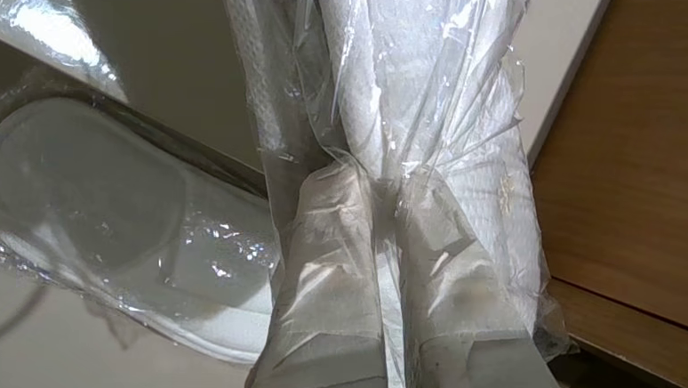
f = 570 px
the spot at pixel <184, 246> distance from lens ... 331 mm
camera proximity the spot at pixel <655, 42> vs the spot at pixel <173, 225> ... the spot at pixel <655, 42>
the spot at pixel <81, 116> vs the spot at pixel <560, 271> nearer ... the spot at pixel <560, 271>
sensor-to-spot at pixel <207, 208> distance ... 326 mm
estimated 3D distance, the spot at pixel <184, 246> to the spot at pixel <560, 271> ... 204 mm
sensor-to-spot at pixel <188, 205> distance ... 321 mm
